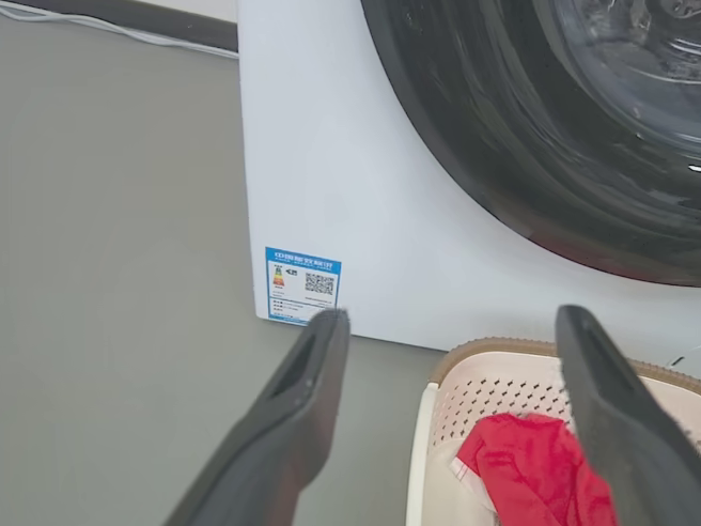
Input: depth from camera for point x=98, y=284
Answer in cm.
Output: I'd say 66.0 cm.
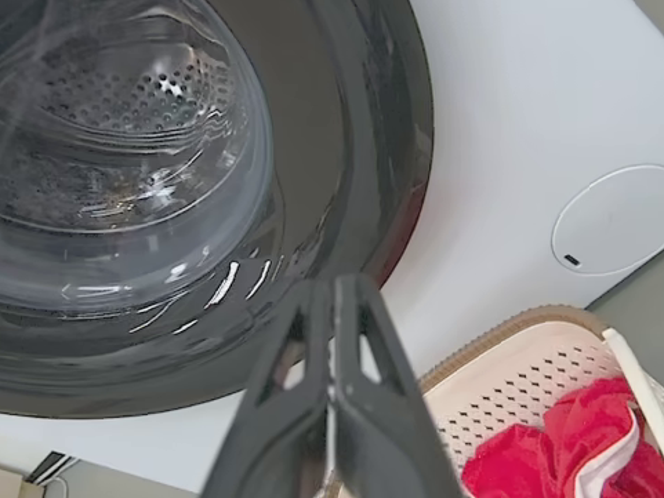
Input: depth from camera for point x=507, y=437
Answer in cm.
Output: I'd say 60.7 cm.
